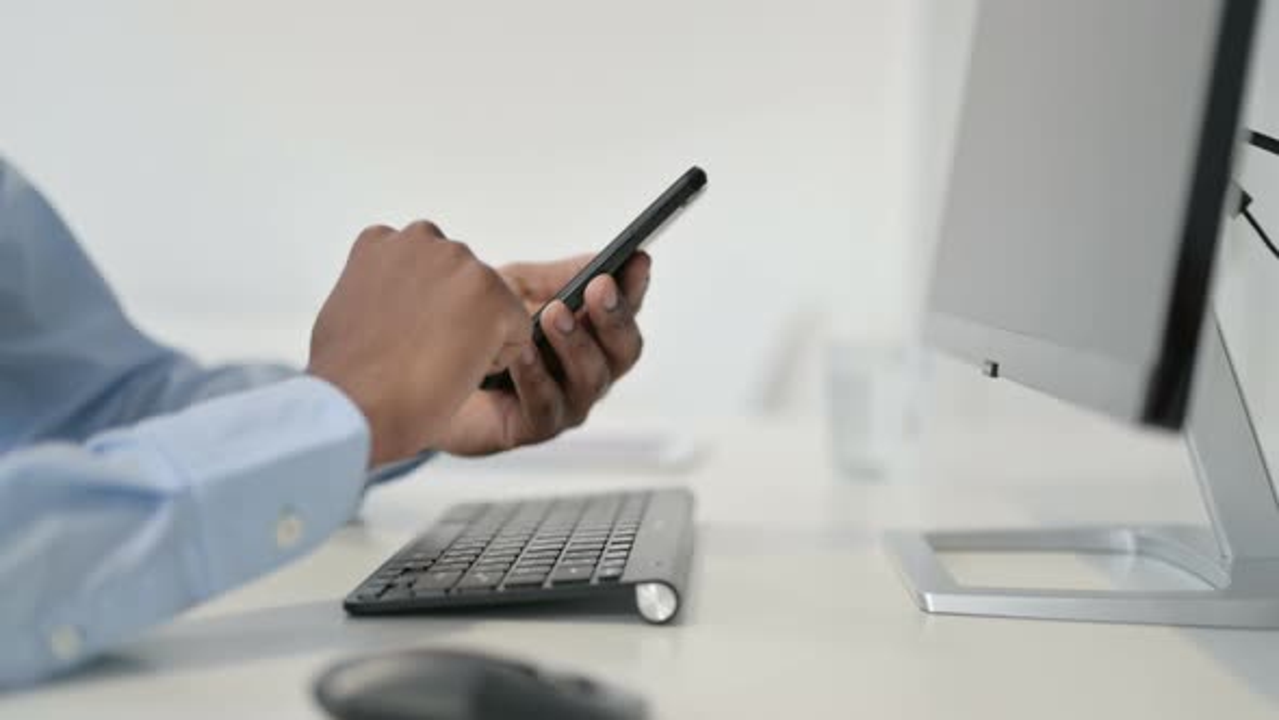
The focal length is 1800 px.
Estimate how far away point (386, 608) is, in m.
0.728
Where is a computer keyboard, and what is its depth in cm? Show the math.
Location: (543, 554)
Edges: (347, 597), (690, 536)
Size in the image = sqrt((690 - 347)^2 + (597 - 536)^2) = 348 px
Physical size: about 14.9 cm
Distance = focal length * physical size / size in the image = 1800 * 14.9 / 348 = 77.1 cm
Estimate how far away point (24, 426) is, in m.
1.009
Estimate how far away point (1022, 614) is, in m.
0.747
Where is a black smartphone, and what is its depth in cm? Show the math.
Location: (610, 263)
Edges: (493, 389), (699, 168)
Size in the image = sqrt((699 - 493)^2 + (389 - 168)^2) = 302 px
Physical size: about 14.5 cm
Distance = focal length * physical size / size in the image = 1800 * 14.5 / 302 = 86.4 cm
